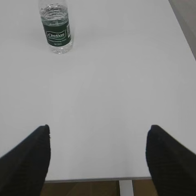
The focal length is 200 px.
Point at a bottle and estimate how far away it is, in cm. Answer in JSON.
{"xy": [56, 27], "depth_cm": 40.0}
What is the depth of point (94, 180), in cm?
30.3
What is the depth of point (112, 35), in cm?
50.5
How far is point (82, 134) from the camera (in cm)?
34.3
